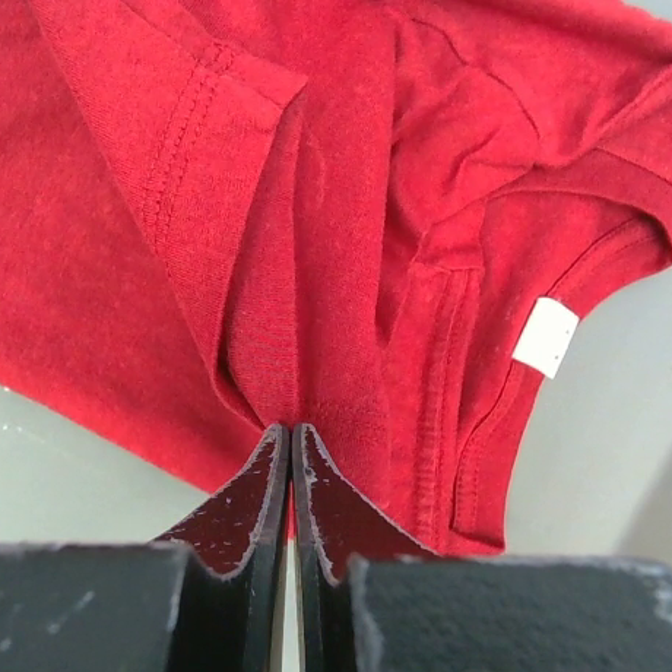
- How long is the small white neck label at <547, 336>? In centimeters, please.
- Roughly 2.7 cm at its longest.
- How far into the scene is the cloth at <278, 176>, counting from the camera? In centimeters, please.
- Roughly 16.6 cm.
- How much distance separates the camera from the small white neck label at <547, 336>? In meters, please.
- The depth is 0.217 m.
